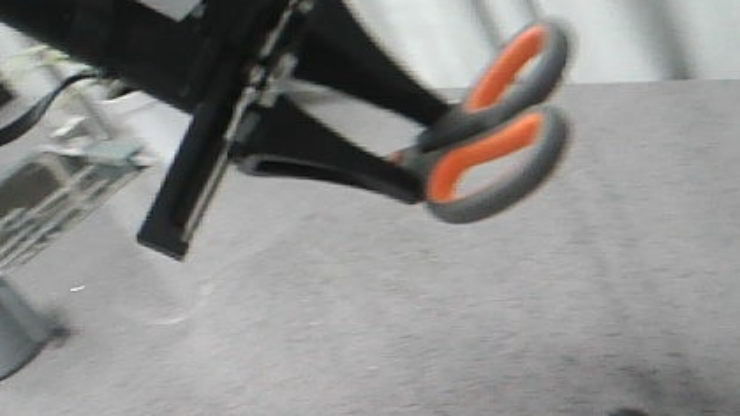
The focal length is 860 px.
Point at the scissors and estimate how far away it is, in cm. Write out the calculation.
Location: (499, 122)
Edges: (427, 207), (561, 77)
Size in pixels = √((561 - 427)² + (207 - 77)²) = 187 px
Actual size ≈ 7.1 cm
Distance = focal length × actual size / size in pixels = 860 × 7.1 / 187 = 32.7 cm
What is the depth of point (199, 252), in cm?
90.2
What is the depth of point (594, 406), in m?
0.472
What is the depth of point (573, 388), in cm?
49.0
